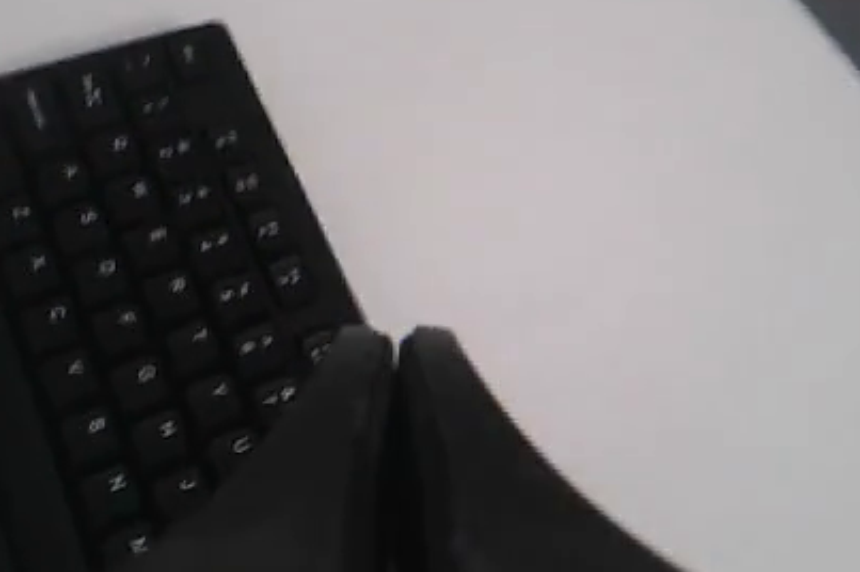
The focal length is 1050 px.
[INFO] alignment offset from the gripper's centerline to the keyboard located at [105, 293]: 88 mm left; 85 mm down.
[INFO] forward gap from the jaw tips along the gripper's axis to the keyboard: 205 mm.
